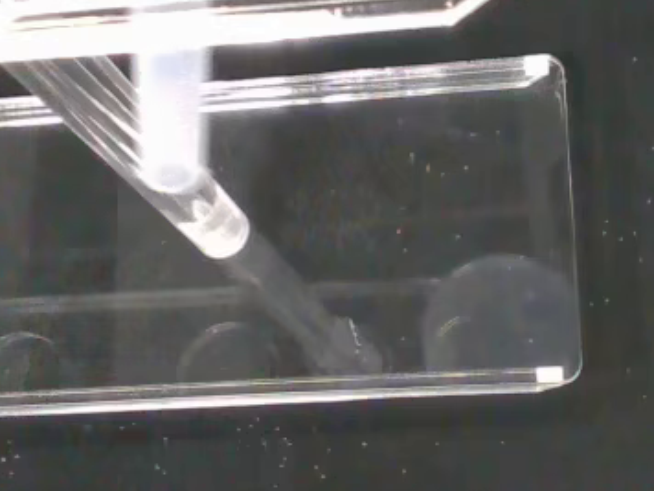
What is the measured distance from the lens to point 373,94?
0.331m

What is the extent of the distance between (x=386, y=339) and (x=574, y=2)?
11.6 centimetres

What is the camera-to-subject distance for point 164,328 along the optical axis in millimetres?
322

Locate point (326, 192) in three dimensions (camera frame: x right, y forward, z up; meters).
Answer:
(0.000, 0.324, 0.015)

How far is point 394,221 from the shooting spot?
1.038ft

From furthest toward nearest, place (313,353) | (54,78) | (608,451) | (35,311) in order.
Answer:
(35,311)
(313,353)
(608,451)
(54,78)

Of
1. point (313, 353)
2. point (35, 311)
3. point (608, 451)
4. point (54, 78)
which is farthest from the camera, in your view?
point (35, 311)

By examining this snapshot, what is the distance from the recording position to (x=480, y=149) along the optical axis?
0.318 m

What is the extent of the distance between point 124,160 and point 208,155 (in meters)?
0.075

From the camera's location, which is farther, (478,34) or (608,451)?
(478,34)

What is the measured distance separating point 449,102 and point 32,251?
13.0 centimetres

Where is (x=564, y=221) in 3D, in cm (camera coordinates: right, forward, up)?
(6.6, 30.5, 0.7)

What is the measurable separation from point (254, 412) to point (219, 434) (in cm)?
1.1

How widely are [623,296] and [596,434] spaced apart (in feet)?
0.124

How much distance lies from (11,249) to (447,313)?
0.131m

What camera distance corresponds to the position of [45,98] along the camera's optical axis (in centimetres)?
23.2

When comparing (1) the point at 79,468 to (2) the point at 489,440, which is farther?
(1) the point at 79,468

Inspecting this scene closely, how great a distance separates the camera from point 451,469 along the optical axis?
29.3 centimetres

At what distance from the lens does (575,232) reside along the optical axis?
306 mm

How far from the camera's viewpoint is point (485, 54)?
33.0 centimetres

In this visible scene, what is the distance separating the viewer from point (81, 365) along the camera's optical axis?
324 mm

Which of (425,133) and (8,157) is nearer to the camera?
(425,133)

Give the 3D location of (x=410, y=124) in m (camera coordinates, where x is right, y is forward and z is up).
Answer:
(0.024, 0.325, 0.035)
